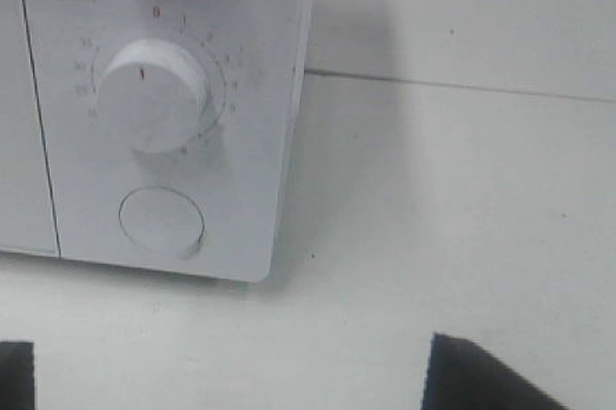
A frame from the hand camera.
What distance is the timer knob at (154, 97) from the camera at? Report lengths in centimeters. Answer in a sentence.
The timer knob at (154, 97) appears at a camera distance of 23.2 cm.
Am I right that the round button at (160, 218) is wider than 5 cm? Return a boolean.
false
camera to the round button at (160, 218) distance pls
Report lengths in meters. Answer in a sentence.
The estimated depth of the round button at (160, 218) from the camera is 0.284 m.
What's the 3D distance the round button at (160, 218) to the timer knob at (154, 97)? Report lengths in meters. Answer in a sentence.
The straight-line distance between the round button at (160, 218) and the timer knob at (154, 97) is 0.067 m.
